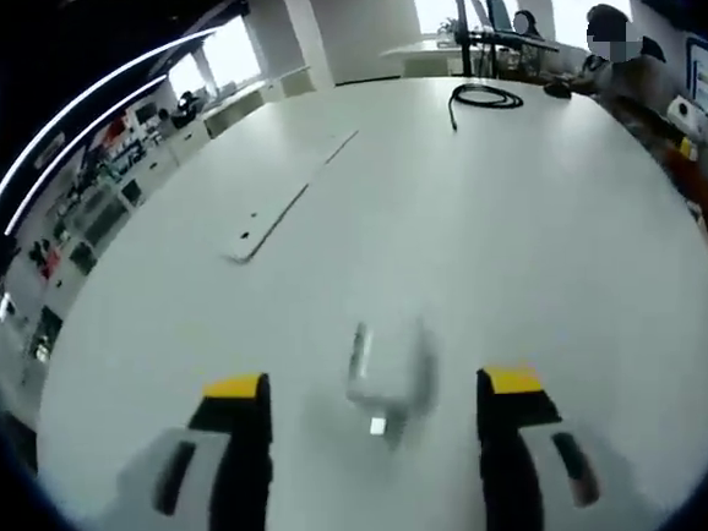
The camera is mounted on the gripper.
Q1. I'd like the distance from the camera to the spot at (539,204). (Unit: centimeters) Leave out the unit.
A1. 19.5

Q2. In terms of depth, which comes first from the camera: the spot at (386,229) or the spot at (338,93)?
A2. spot at (386,229)

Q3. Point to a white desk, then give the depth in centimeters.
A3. (560,233), 17.0 cm

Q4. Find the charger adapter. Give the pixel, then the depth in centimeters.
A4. (388,373), 11.9 cm

